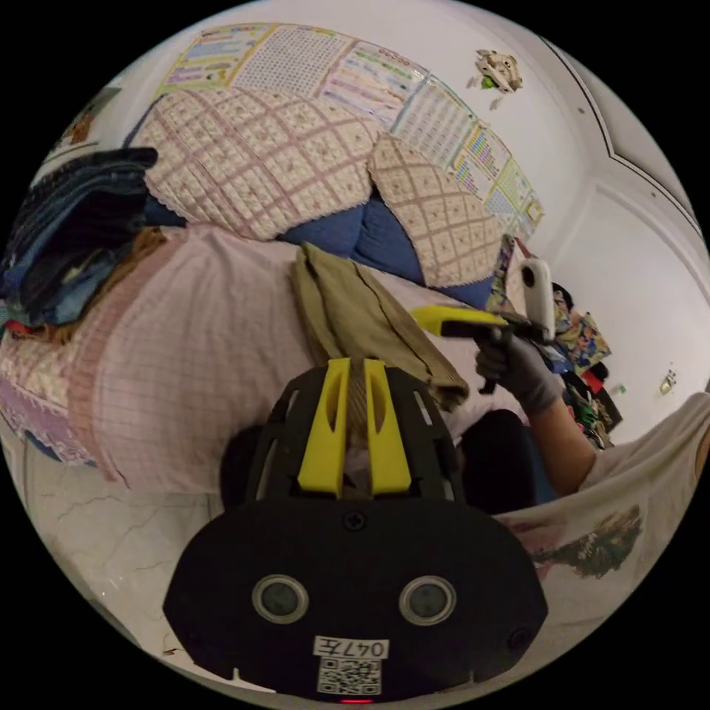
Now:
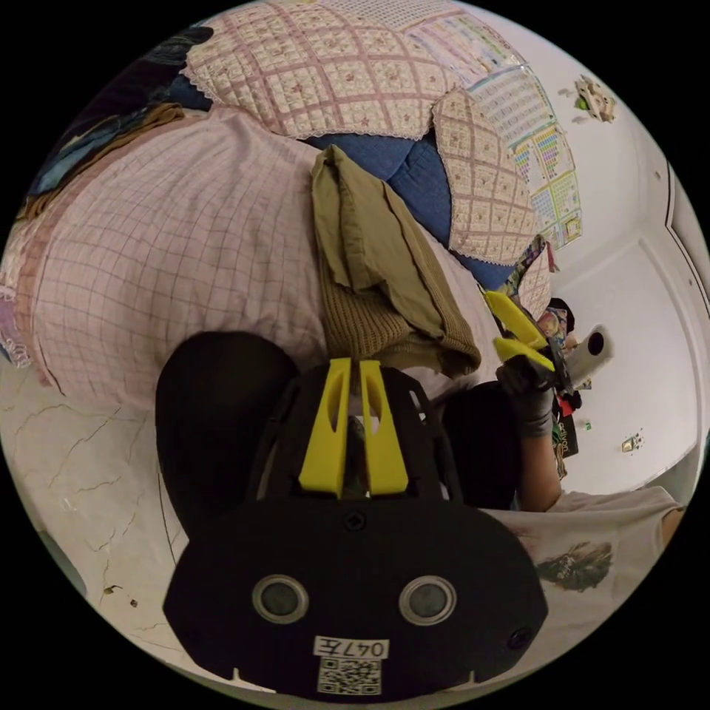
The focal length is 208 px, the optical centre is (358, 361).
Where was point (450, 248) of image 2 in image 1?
[428, 285]
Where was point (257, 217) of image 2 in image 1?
[257, 336]
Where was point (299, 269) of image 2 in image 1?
[298, 369]
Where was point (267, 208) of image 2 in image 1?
[262, 325]
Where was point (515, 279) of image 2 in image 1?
[499, 286]
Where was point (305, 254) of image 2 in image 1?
[299, 355]
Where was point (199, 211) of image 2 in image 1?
[214, 342]
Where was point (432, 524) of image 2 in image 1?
on the gripper
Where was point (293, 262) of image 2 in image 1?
[293, 364]
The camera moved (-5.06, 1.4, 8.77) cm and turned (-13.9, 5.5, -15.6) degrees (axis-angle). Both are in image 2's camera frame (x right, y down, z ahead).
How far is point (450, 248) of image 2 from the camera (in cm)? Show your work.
Same point in image 1: (428, 285)
Lens distortion: too large to triangulate
Estimated depth ≈ 96.4 cm
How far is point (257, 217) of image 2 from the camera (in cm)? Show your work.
Same point in image 1: (257, 336)
Lens distortion: too large to triangulate
Estimated depth ≈ 22.2 cm
